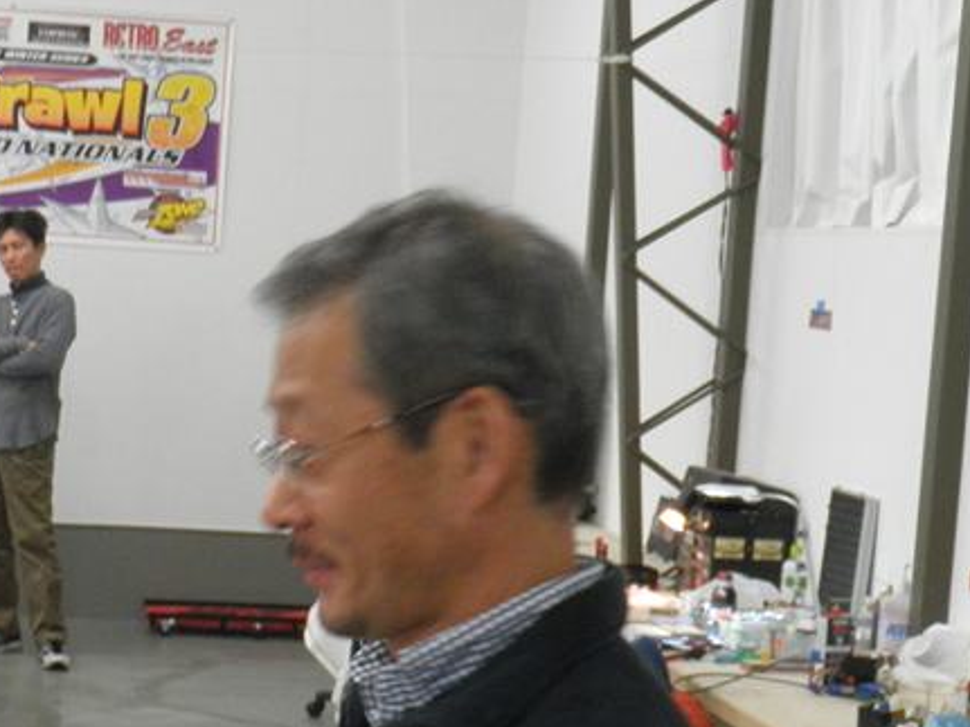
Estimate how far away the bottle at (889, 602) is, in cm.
814.0
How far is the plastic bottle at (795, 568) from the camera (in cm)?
882.5
